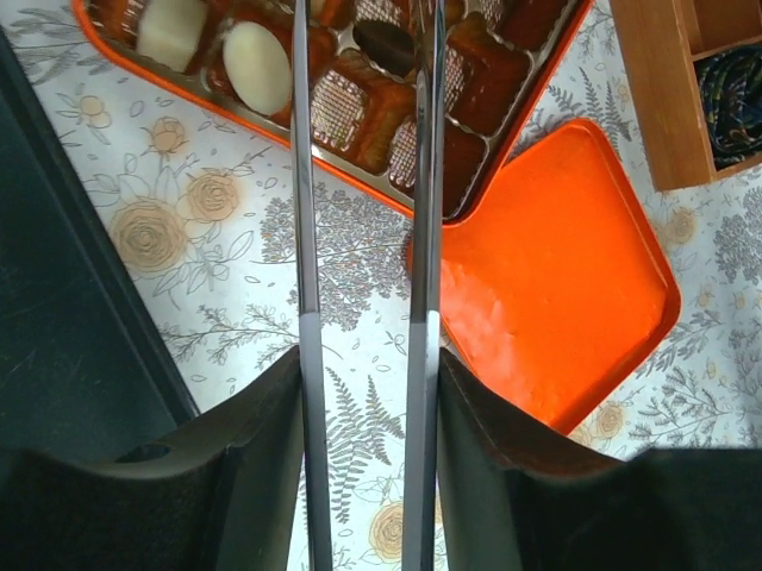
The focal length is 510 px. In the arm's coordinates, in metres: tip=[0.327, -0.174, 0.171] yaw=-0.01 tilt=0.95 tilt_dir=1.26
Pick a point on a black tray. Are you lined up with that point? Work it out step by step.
Black tray: at (20, 350)
Spot straight below the gripper: (269, 328)
Gap right in the image ≈ -0.124 m
Gap up in the image ≈ -0.009 m
Image right, in the arm's axes = (cos(yaw), sin(yaw)) = (cos(-0.01), sin(-0.01)) = (1.000, -0.010)
Image up, in the arm's axes = (-sin(yaw), cos(yaw)) = (0.010, 1.000)
Move = gap right × image right + gap up × image up = -0.124 × (1.000, -0.010) + (-0.009) × (0.010, 1.000) = (-0.124, -0.008) m
Goal = tip + move = (0.327, -0.174) + (-0.124, -0.008) = (0.203, -0.182) m
Distance to move = √((-0.124)² + (-0.008)²) = 0.124 m
Lined up (within 0.02 m)? 0.124 ≥ 0.02, so no
